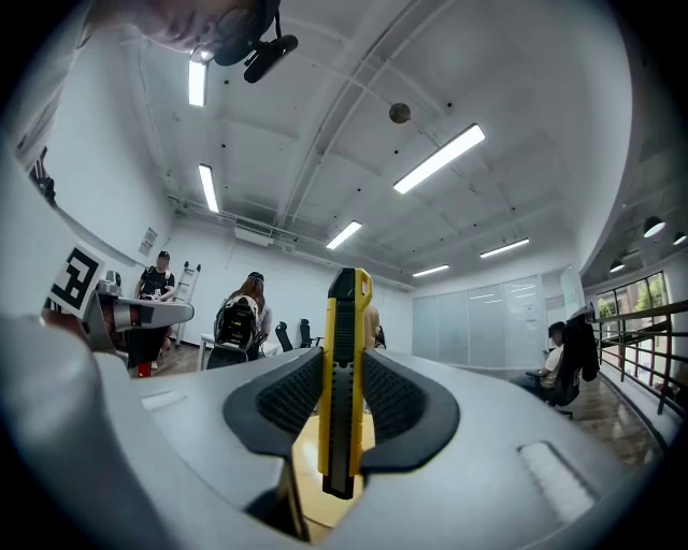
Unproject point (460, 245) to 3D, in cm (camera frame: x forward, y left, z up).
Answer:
(277.1, -227.7, 51.3)

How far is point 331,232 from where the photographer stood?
2894mm

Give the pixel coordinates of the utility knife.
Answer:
(342, 376)

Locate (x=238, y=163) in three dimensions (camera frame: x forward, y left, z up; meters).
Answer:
(1.672, 1.387, 1.411)

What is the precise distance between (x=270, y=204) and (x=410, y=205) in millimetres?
2123

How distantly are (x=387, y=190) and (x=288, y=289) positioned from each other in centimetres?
246.1

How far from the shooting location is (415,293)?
4.065m

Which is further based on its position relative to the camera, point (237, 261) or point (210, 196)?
point (237, 261)

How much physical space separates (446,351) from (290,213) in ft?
13.472

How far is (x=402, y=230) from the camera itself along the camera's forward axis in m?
2.630

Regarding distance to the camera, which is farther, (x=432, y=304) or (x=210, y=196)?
(x=432, y=304)

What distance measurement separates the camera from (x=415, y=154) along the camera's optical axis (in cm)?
140.9

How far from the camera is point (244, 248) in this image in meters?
2.873

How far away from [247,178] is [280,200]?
0.565 m

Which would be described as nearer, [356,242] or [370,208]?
[370,208]

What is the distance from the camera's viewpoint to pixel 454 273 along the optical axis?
10.736 feet

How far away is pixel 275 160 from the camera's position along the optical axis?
5.440 ft

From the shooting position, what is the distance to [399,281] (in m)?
3.902
